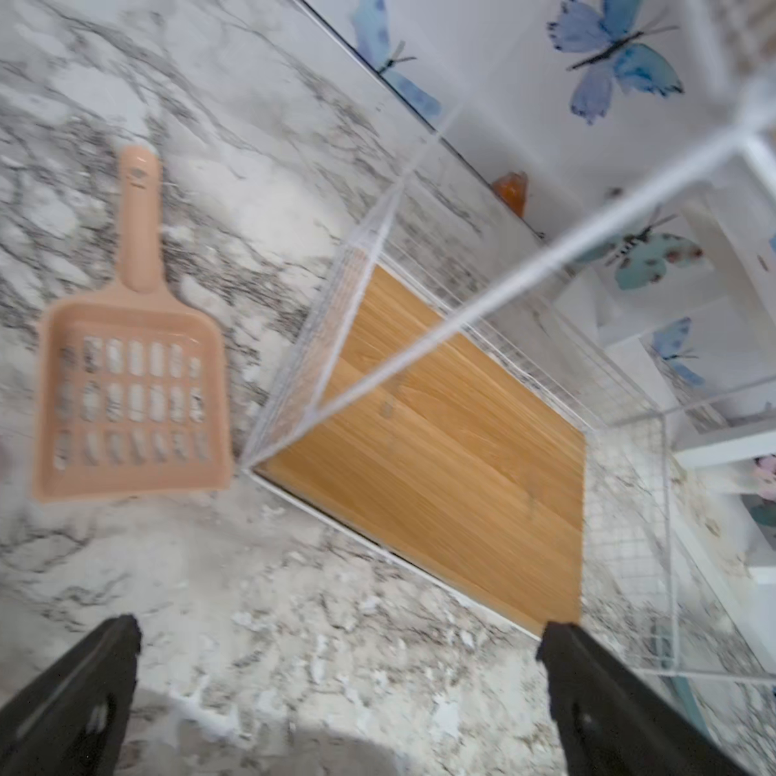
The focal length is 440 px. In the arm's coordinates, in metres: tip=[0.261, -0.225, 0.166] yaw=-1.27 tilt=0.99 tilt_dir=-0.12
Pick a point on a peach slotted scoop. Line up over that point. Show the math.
Peach slotted scoop: at (133, 418)
Going straight down, the gripper lands at: (172, 615)
Error right in the image ≈ -0.035 m
Error up in the image ≈ 0.090 m
Image right, in the arm's axes = (cos(yaw), sin(yaw)) = (cos(-1.27), sin(-1.27)) = (0.296, -0.955)
Image up, in the arm's axes = (-sin(yaw), cos(yaw)) = (0.955, 0.296)
Move = error right * image right + error up * image up = -0.035 * (0.296, -0.955) + 0.090 * (0.955, 0.296) = (0.076, 0.060) m
Target = tip + move = (0.261, -0.225) + (0.076, 0.060) = (0.337, -0.165) m
Length of the move = sqrt(0.076^2 + 0.060^2) = 0.097 m
Lined up before the move (within 0.02 m)? 0.097 >= 0.02, so no
